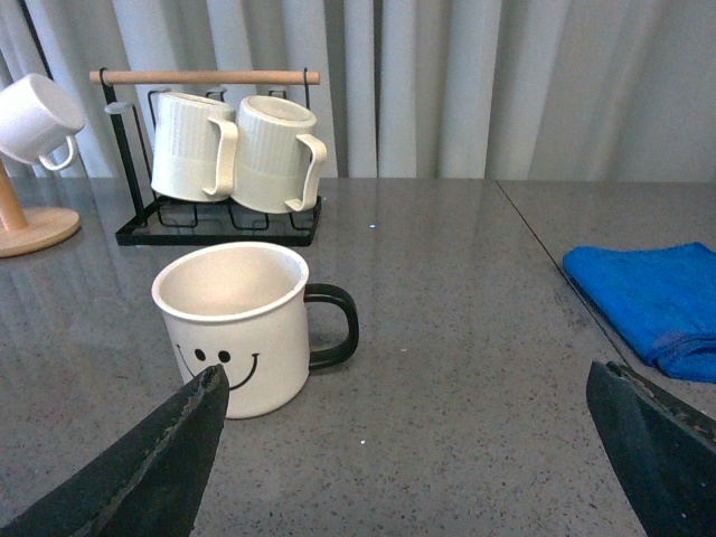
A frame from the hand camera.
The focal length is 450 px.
**is the cup on the left or right of the robot's hand in this shot?**
left

**To reach the folded blue cloth at pixel (655, 297), does the cup need to go left or right, judging by the image?**
right

**To reach the folded blue cloth at pixel (655, 297), which is stationary, would the cup move closer to the camera or farther from the camera?**
farther

